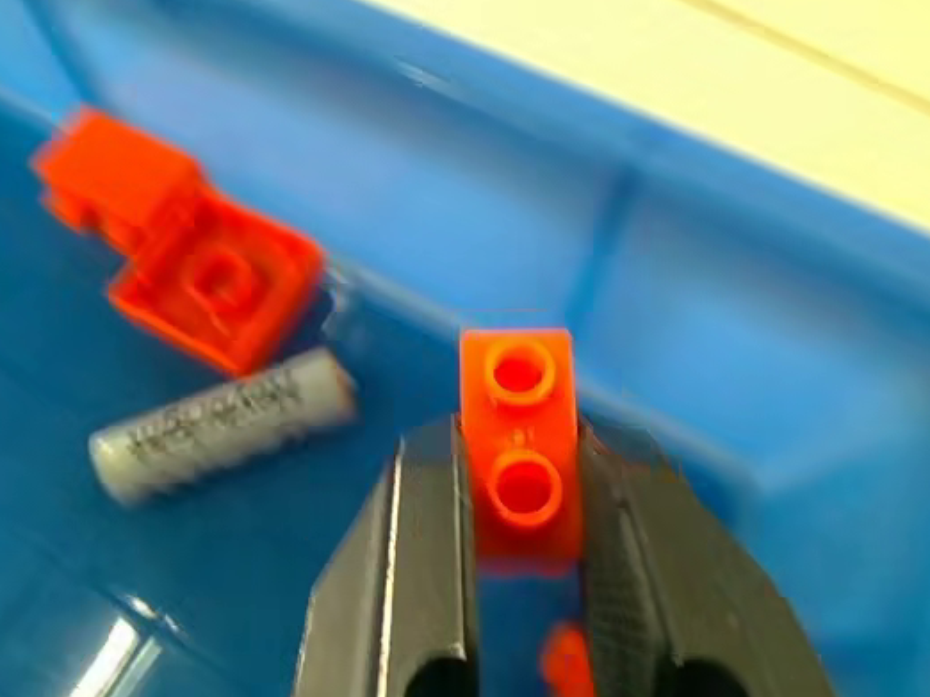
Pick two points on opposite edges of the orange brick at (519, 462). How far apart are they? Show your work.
Physical size ≈ 3.0 cm
Edge pixels: (515, 330), (523, 562)
Size in pixels = √((523 - 515)² + (562 - 330)²) = 232 px
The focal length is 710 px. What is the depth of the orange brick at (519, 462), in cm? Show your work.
Distance = focal length · physical size / size in pixels = 710 · 3.0 / 232 = 9.2 cm
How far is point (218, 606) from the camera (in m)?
0.13
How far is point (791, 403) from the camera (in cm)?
12.2
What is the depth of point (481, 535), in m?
0.09
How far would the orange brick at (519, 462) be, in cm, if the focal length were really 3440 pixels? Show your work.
Distance = focal length · physical size / size in pixels = 3440 · 3.0 / 232 = 44.5 cm
